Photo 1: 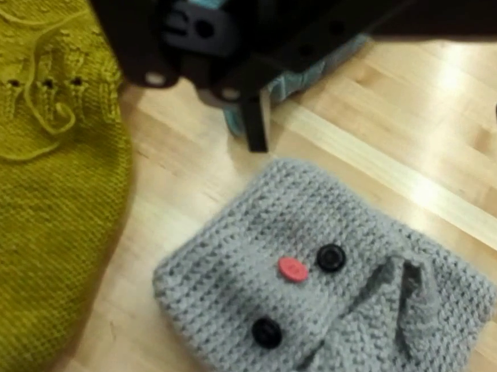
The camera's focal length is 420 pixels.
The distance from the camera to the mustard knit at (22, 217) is 230 millimeters.
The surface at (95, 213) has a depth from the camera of 235 millimeters.
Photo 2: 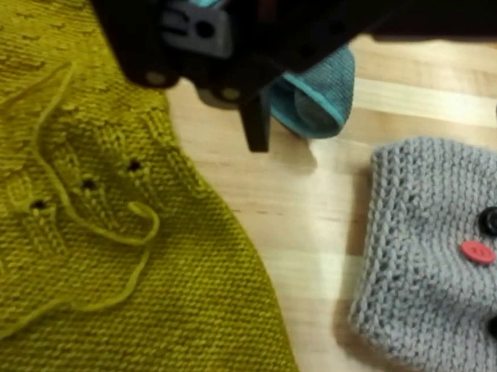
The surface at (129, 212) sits 209 millimeters from the camera.
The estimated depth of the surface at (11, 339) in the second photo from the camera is 183 millimeters.
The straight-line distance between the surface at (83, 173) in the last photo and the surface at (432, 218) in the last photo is 181 millimeters.
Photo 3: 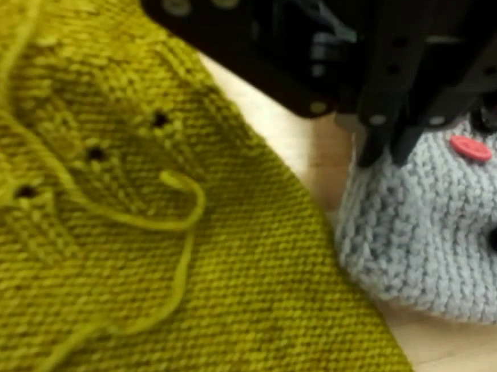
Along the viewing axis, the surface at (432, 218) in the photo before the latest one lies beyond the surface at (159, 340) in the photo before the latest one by 29 millimeters.
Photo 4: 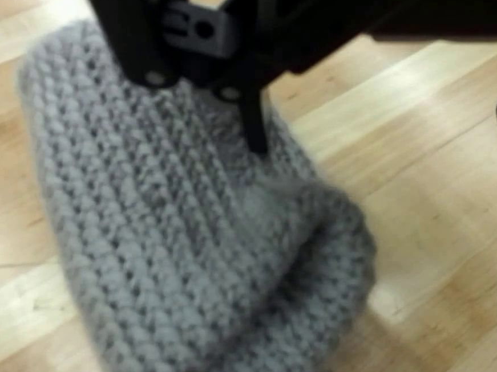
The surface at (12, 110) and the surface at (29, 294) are 89 millimeters apart.
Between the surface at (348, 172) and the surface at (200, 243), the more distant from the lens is the surface at (348, 172).
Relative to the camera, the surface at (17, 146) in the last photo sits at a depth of 211 millimeters.
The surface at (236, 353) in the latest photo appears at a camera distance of 143 millimeters.
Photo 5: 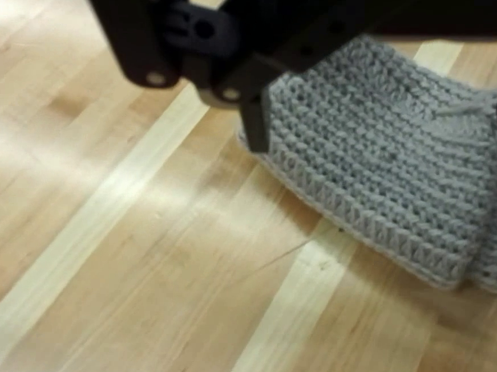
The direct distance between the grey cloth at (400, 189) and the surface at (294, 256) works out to 59 millimeters.
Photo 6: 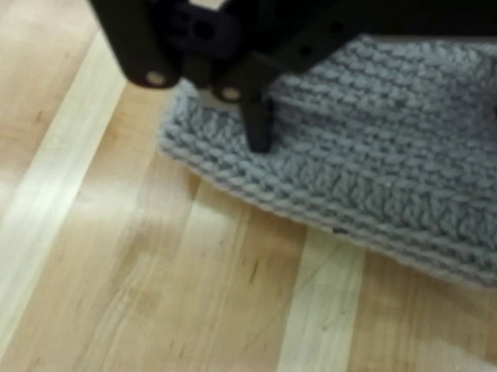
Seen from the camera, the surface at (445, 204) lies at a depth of 140 millimeters.
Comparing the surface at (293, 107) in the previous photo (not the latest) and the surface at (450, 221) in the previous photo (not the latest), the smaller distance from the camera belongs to the surface at (450, 221) in the previous photo (not the latest).
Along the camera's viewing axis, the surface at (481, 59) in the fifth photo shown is 226 millimeters out.
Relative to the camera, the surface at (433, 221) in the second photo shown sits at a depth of 222 millimeters.
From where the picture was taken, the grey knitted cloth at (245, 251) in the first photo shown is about 218 millimeters away.
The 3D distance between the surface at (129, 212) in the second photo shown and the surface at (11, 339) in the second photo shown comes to 68 millimeters.
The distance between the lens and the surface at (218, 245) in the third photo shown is 148 millimeters.
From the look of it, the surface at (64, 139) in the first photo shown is 246 millimeters from the camera.
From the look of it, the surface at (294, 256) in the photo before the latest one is 196 millimeters from the camera.
